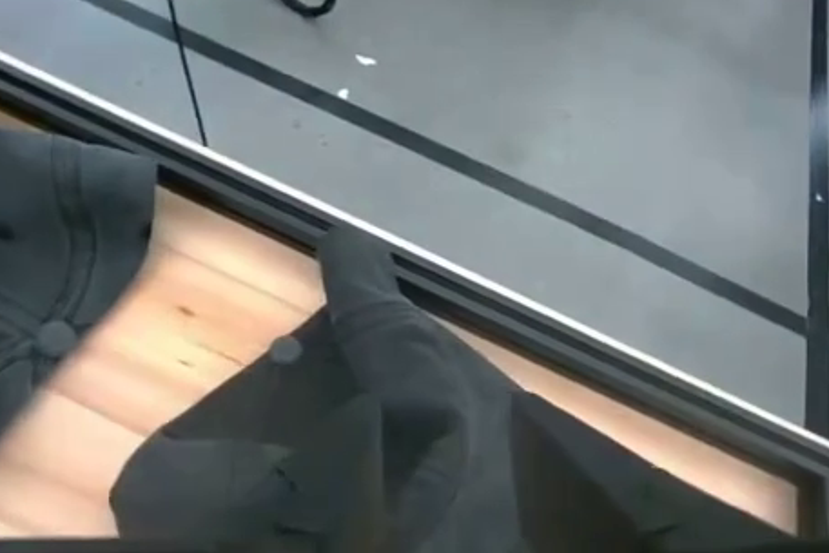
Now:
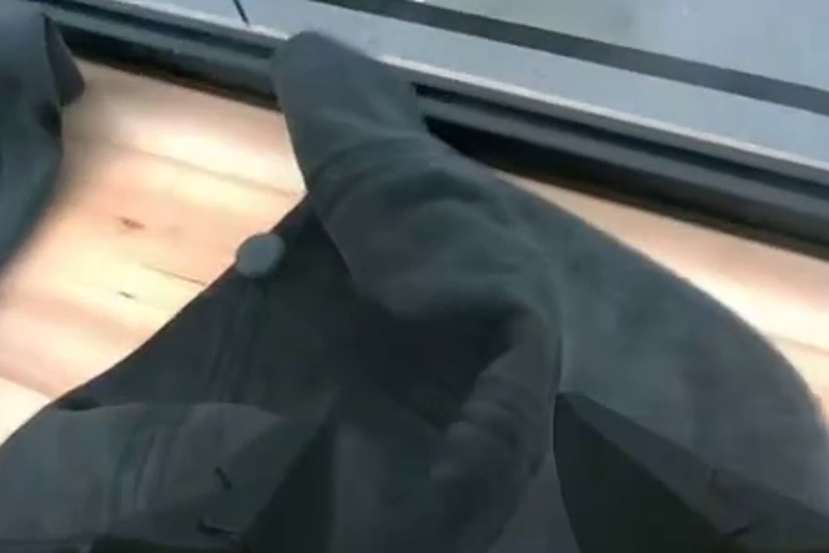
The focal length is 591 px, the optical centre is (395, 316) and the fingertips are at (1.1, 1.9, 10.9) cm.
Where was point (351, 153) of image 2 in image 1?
[368, 308]
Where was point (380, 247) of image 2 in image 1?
[379, 366]
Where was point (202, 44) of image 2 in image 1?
[246, 194]
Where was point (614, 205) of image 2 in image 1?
[495, 346]
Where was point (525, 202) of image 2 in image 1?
[452, 342]
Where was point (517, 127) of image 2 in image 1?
[450, 293]
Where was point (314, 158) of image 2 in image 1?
[346, 307]
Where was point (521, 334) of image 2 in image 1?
[455, 426]
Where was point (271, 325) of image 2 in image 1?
[293, 399]
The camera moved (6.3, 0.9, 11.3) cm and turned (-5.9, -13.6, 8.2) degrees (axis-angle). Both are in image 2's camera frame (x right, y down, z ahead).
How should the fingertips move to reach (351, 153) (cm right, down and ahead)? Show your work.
Match in image 1: (368, 308)
Lens distortion: small
With the camera's turn undone = (368, 308) rotated by (5.9, 13.6, -8.2) degrees = (504, 240)
Disparity in x = 504 − 351 = 153 px
Pixels from centre = 504 − 395 = 109 px
Depth = (focal length × move right − pixels from centre × move ahead) / disparity = (591 × 6.3 − 109 × 11.3) / 153 = (3723.3 − 1231.7) / 153 = 2491.6 / 153 = 16.3 cm
Right of the camera = (x − centre x) × depth / focal length = (351 − 395) × 16.3 / 591 = -1.2 cm
Down from the camera = (y − centre y) × depth / focal length = (153 − 316) × 16.3 / 591 = -4.5 cm
From the fingertips = (right, down, depth) − fingertips = (-1.2, -4.5, 16.3) − (1.1, 1.9, 10.9) = (-2.3, -6.4, 5.4) cm
Between the fingers? no
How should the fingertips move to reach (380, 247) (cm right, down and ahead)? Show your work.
Match in image 1: (379, 366)
Lens distortion: small
With the camera's turn undone = (379, 366) rotated by (5.9, 13.6, -8.2) degrees = (524, 297)
Disparity in x = 524 − 380 = 144 px
Pixels from centre = 524 − 395 = 129 px
Depth = (focal length × move right − pixels from centre × move ahead) / disparity = (591 × 6.3 − 129 × 11.3) / 144 = (3723.3 − 1457.7) / 144 = 2265.6 / 144 = 15.7 cm
Right of the camera = (x − centre x) × depth / focal length = (380 − 395) × 15.7 / 591 = -0.4 cm
Down from the camera = (y − centre y) × depth / focal length = (247 − 316) × 15.7 / 591 = -1.8 cm
From the fingertips = (right, down, depth) − fingertips = (-0.4, -1.8, 15.7) − (1.1, 1.9, 10.9) = (-1.5, -3.7, 4.8) cm
Between the fingers? no
